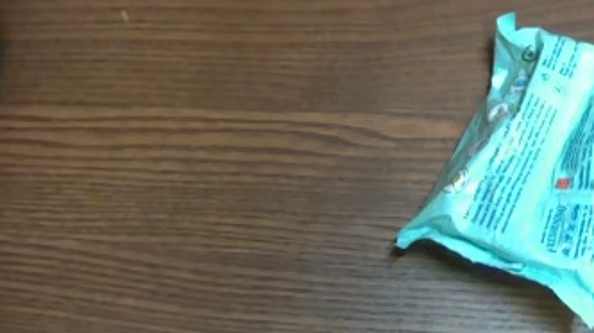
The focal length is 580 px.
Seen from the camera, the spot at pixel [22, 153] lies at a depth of 11.4 inches.
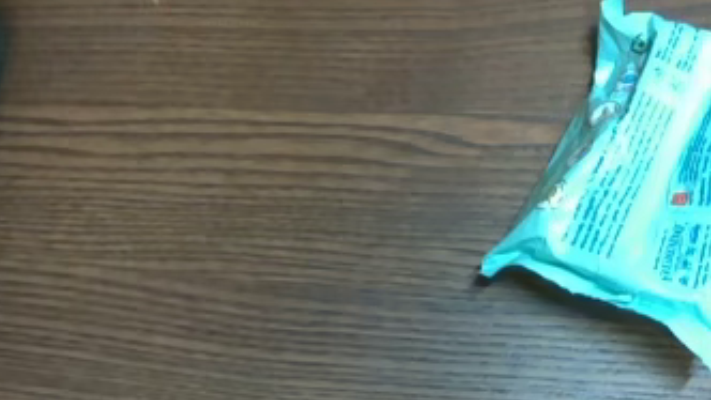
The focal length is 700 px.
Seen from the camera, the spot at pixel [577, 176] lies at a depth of 8.8 inches.
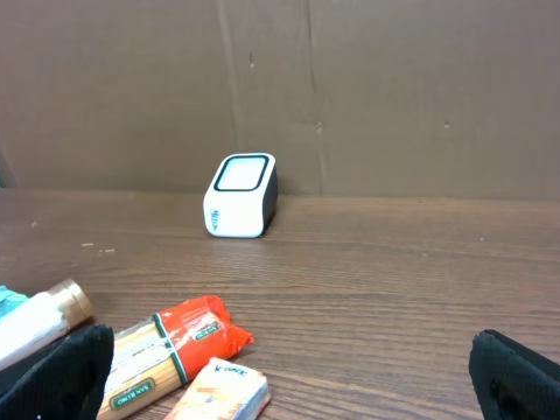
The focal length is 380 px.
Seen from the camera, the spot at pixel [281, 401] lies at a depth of 11.7 inches.
